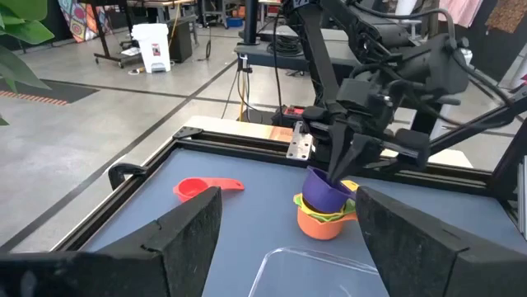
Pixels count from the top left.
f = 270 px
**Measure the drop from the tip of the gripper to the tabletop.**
294 mm

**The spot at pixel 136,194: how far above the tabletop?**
0 mm

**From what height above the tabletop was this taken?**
371 mm

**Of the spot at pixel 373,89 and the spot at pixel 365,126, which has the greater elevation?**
the spot at pixel 373,89

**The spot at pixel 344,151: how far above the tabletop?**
162 mm

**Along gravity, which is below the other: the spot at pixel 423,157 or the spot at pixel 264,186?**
the spot at pixel 264,186

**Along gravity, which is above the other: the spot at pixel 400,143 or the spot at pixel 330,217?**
the spot at pixel 400,143

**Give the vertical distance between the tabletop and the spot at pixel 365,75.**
257 mm

